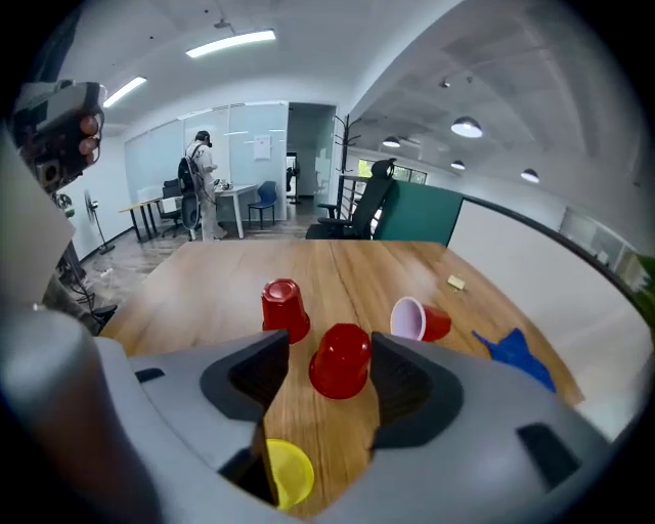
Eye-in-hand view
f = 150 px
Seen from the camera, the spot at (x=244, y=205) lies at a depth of 2.73 m.
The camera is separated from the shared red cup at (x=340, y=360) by 0.13 m.
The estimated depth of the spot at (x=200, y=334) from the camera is 0.19 m.
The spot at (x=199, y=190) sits 1.49 m from the camera.
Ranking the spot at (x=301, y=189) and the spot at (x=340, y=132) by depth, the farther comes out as the spot at (x=301, y=189).
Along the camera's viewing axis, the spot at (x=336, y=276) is 0.35 m out.
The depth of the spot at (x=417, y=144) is 3.75 m.
